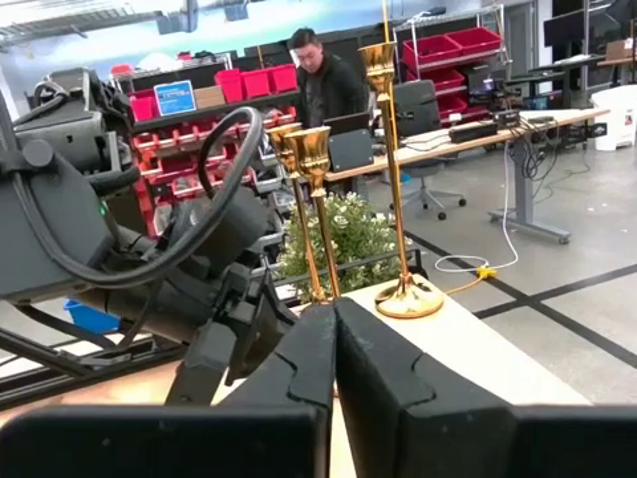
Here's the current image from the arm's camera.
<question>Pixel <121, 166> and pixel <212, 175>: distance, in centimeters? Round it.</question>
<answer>Best guess: 208 centimeters.</answer>
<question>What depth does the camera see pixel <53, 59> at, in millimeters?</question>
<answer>Looks like 4582 millimeters.</answer>
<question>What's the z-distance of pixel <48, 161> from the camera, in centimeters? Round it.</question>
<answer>The camera is 19 centimeters from pixel <48, 161>.</answer>
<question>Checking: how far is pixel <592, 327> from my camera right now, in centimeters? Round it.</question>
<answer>Around 203 centimeters.</answer>
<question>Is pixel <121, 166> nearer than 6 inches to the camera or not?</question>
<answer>No</answer>
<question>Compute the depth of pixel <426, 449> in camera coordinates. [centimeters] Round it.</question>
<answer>That's 5 centimeters.</answer>
